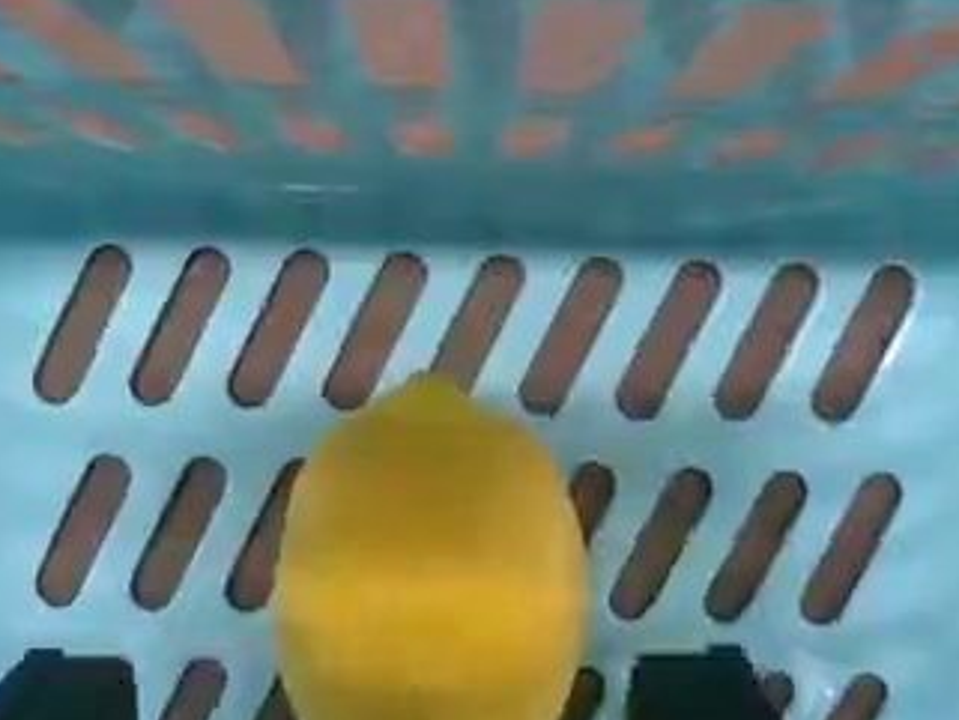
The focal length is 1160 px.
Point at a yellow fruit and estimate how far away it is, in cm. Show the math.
Location: (428, 587)
Opposite edges: (273, 619), (588, 566)
Size in the image = √((588 - 273)² + (619 - 566)²) = 319 px
Physical size ≈ 6.1 cm
Distance from the camera = focal length × physical size / size in the image = 1160 × 6.1 / 319 = 22.2 cm
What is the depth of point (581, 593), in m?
0.23
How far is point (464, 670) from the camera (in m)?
0.21
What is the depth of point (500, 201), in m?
0.26
